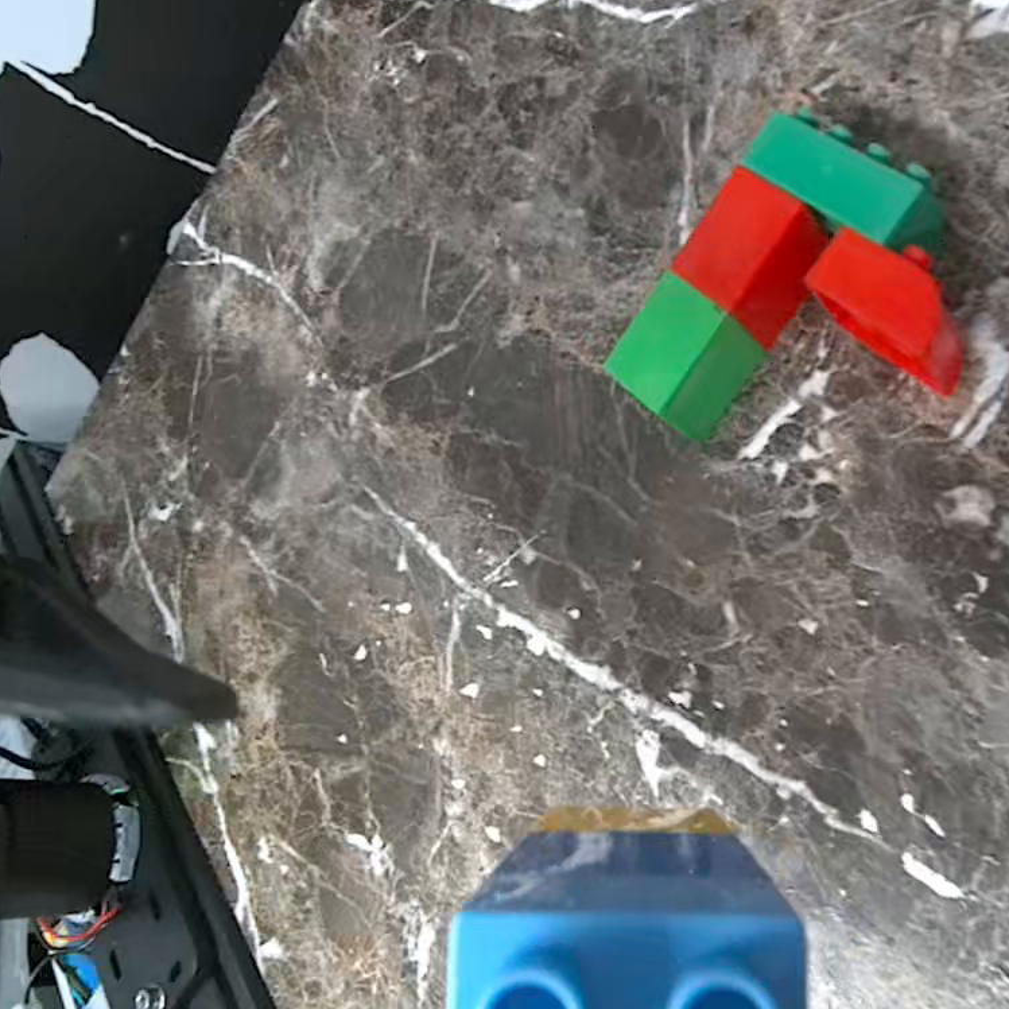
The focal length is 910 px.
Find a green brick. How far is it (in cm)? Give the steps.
Location: (682, 361)
Endpoints: (633, 322), (737, 395)
Size in the image = √((737 − 633)² + (395 − 322)²) = 127 px
Physical size ≈ 4.3 cm
Depth = focal length × physical size / size in the image = 910 × 4.3 / 127 = 30.8 cm
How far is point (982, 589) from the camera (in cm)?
26.8
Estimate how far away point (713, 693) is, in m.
0.310
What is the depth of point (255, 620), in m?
0.455
